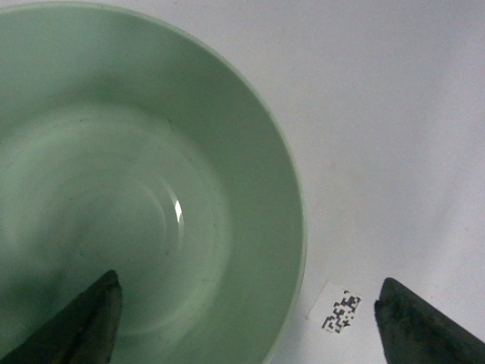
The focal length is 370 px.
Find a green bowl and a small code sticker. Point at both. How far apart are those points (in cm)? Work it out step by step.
Green bowl: at (93, 144), depth ≈ 13.4 cm
Small code sticker: at (333, 310), depth ≈ 14.7 cm
Difference across the image ≈ 11.3 cm
Depth difference = 14.7 - 13.4 = 1.3 cm
Total distance = √(difference across the image² + depth difference²) = √(11.3² + 1.3²) = 11.4 cm
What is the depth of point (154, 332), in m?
0.132
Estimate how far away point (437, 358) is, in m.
0.077
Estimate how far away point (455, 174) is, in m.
0.163
